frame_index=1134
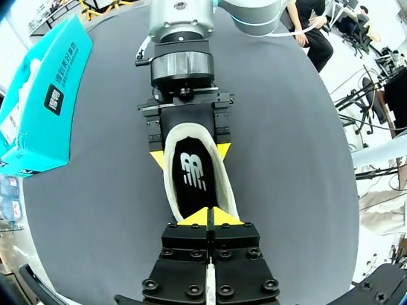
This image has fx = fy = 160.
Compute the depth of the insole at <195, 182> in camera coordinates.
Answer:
0.227 meters, roughly.
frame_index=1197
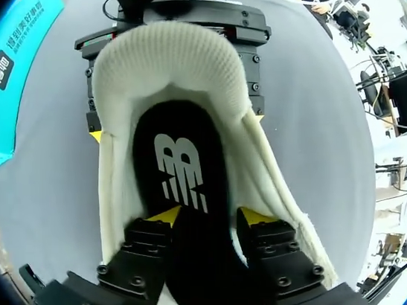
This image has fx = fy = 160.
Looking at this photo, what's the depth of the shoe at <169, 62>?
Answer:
Maybe 0.051 meters.
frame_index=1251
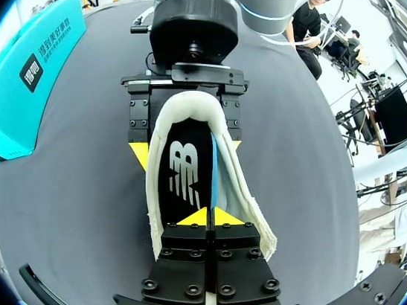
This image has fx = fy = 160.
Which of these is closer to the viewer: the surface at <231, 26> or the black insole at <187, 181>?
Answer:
The nearer one is the surface at <231, 26>.
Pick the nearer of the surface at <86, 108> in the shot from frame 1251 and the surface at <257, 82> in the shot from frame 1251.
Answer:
The surface at <86, 108> in the shot from frame 1251 sits closer.
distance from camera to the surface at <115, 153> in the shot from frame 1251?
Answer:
It's about 0.188 meters away.
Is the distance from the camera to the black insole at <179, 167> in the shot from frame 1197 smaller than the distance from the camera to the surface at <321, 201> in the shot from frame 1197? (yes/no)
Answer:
Yes
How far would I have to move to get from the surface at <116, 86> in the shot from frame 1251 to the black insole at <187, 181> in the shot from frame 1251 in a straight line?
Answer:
Best guess: 0.211 meters.
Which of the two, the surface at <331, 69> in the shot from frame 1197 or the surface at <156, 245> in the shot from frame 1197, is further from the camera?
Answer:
The surface at <331, 69> in the shot from frame 1197 is the farther one.
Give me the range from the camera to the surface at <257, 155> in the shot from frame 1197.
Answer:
Roughly 0.074 meters.
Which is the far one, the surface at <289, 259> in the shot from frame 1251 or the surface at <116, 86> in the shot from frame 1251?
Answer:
The farther one is the surface at <116, 86> in the shot from frame 1251.
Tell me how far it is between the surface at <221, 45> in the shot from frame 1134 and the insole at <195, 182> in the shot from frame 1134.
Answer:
The distance is about 0.337 meters.
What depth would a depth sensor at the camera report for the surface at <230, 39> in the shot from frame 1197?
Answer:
Maybe 0.078 meters.
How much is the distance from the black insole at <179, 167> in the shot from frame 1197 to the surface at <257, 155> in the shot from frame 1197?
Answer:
Around 0.050 meters, point to point.
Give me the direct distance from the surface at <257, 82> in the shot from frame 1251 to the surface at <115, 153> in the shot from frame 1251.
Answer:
~0.279 meters
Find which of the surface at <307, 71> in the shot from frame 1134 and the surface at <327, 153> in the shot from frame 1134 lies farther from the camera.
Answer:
The surface at <307, 71> in the shot from frame 1134 is further away.
